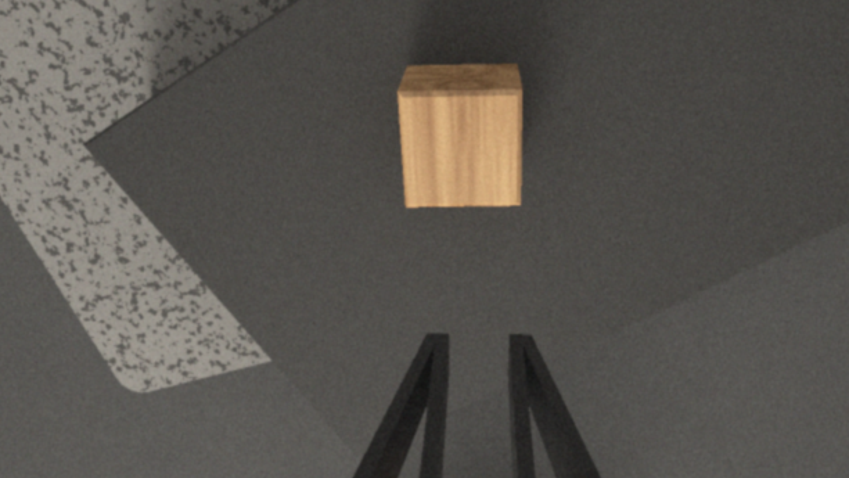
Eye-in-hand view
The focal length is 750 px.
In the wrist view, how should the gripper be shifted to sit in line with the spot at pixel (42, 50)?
To point right at the spot at pixel (42, 50), I need to shift 14.1 cm to the left and 0.3 cm up.
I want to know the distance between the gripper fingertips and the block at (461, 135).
From the fingertips, the distance to the block at (461, 135) comes to 9.6 cm.
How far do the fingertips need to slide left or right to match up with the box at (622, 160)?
Measured left/right from the fingertips, the box at (622, 160) sits 3.9 cm to the right.
